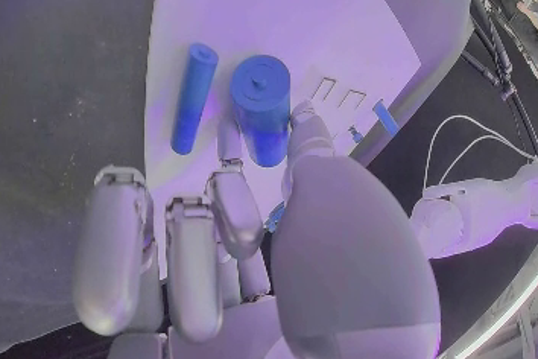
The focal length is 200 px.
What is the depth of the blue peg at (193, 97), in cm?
8.8
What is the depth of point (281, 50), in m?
0.117
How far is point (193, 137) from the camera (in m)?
0.104
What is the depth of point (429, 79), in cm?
40.4
